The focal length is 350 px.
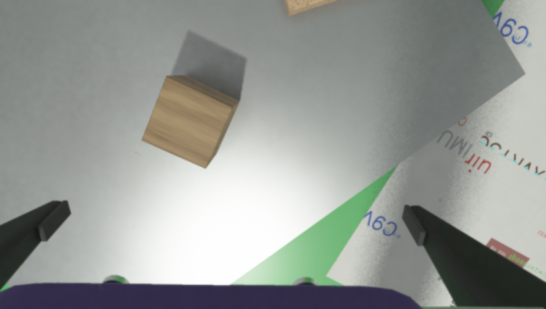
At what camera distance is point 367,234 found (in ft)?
0.95

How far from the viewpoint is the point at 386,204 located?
28.3 cm

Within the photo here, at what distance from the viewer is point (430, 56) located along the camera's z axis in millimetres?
255

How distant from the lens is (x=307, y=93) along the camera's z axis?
0.860 feet

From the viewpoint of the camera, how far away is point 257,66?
258 mm

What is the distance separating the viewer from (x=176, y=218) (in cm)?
28.6

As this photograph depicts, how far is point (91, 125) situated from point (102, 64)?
4.8cm

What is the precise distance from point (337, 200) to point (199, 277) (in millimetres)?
134

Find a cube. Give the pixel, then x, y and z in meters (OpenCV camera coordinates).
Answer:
[190, 120], at (-0.053, -0.022, 0.222)

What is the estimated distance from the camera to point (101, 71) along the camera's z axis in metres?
0.26

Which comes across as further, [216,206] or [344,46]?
[216,206]

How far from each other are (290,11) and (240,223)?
166 mm

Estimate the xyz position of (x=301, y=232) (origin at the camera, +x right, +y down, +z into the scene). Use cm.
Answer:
(2.3, 6.5, 28.8)

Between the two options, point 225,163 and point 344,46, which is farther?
point 225,163

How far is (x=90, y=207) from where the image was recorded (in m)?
0.28

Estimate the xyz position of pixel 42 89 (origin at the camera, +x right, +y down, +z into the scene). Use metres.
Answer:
(-0.174, -0.049, 0.263)
